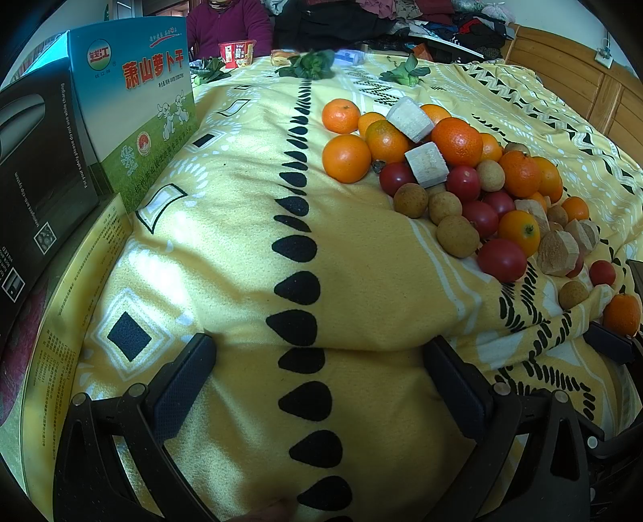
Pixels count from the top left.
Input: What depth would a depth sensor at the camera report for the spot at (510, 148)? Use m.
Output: 0.145 m.
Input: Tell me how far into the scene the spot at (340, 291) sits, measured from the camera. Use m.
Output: 0.092 m.
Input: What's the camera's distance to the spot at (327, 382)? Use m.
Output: 0.077 m.
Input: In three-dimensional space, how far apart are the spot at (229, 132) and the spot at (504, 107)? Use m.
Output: 0.710 m.
